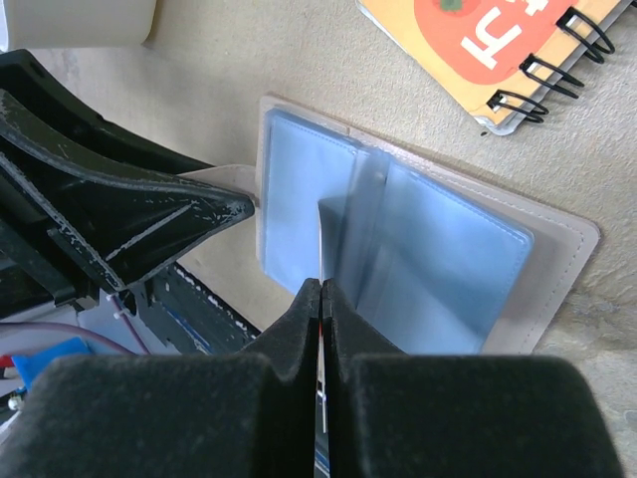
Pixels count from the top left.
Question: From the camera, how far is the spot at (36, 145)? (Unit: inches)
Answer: 5.5

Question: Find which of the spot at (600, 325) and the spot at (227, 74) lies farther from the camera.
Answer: spot at (227, 74)

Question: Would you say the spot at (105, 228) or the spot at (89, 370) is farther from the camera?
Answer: spot at (105, 228)

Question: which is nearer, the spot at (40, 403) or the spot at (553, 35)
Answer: spot at (40, 403)

